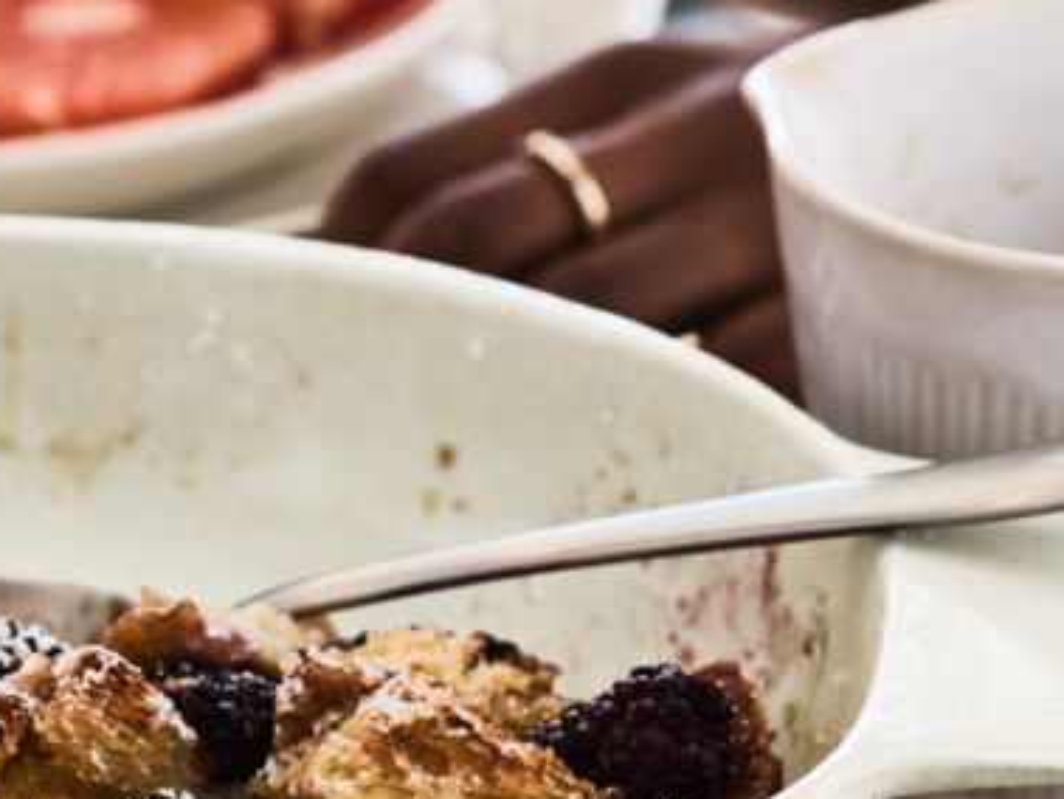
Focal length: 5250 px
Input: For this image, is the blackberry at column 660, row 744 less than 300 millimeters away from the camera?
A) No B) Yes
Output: A
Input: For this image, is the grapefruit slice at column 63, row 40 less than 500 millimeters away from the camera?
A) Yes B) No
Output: B
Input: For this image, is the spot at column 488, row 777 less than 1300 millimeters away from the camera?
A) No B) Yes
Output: B
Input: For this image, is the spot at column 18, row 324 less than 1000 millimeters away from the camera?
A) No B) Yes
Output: B
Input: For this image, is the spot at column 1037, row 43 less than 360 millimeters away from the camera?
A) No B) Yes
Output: A
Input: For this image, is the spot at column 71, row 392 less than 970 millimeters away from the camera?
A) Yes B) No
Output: A
